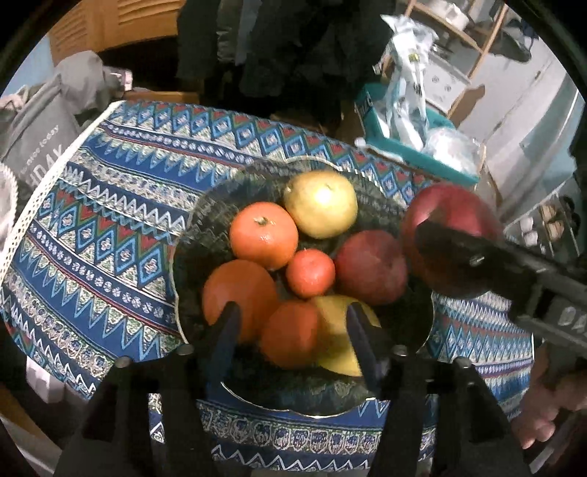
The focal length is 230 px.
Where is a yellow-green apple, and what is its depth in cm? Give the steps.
Position in the image: (320, 204)
Edges: (310, 171), (332, 237)
Span in pixels = sqrt((332 - 310)^2 + (237 - 171)^2) = 70 px
Actual span: about 6.4 cm
Depth = focal length * actual span / span in pixels = 230 * 6.4 / 70 = 21.0 cm
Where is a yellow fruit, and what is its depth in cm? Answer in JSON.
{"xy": [336, 341], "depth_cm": 15.5}
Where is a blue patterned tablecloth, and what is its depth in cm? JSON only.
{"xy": [110, 220], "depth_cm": 20.0}
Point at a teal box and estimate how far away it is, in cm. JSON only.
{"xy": [404, 147], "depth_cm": 38.6}
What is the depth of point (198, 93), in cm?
51.8
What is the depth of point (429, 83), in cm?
45.6
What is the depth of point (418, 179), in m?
0.29
